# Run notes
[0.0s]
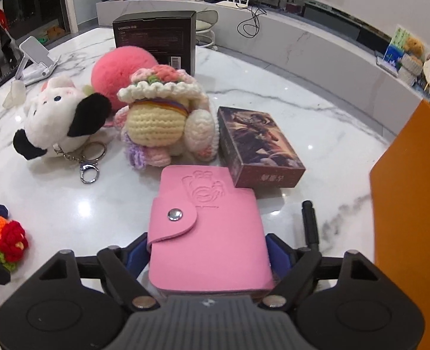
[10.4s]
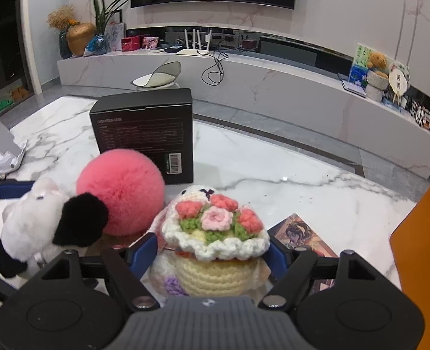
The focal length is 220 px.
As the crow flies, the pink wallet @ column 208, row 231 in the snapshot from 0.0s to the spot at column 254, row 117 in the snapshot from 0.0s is 13 cm.
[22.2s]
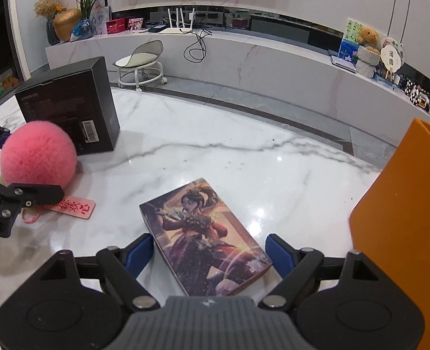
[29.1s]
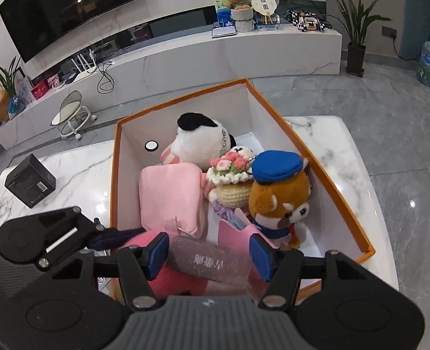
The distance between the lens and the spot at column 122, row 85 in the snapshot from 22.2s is 123 cm.
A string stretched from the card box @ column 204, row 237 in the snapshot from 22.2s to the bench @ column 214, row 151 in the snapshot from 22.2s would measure 12 cm.
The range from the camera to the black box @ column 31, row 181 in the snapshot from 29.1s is 38 cm.
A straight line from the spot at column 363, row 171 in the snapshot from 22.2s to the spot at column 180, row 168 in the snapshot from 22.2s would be 22 cm long.
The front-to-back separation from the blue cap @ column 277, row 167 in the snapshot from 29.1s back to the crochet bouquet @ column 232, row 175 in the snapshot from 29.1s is 6 cm.
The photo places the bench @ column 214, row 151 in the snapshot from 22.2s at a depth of 24 cm.
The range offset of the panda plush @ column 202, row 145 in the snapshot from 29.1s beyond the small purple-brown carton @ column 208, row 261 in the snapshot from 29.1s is 19 cm.
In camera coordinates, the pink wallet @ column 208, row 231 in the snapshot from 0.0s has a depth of 12 cm.
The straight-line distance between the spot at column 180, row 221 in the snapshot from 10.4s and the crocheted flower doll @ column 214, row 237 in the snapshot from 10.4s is 2 cm.
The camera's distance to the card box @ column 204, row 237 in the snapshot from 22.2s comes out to 14 cm.
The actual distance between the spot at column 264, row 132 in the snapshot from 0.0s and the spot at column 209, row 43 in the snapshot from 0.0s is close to 138 cm.
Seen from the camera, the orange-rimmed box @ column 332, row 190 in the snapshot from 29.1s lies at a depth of 18 cm.
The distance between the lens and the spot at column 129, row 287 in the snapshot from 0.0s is 6 cm.
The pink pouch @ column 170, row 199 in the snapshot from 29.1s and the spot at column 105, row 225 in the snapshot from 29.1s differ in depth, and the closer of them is the pink pouch @ column 170, row 199 in the snapshot from 29.1s.
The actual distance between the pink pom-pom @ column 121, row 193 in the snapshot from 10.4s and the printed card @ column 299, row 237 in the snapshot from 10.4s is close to 15 cm.
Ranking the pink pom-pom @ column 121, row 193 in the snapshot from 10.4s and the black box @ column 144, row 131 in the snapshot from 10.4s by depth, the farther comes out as the black box.
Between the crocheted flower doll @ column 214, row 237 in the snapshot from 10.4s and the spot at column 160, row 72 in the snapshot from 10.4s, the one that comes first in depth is the crocheted flower doll @ column 214, row 237 in the snapshot from 10.4s.
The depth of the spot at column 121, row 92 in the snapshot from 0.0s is 14 cm.
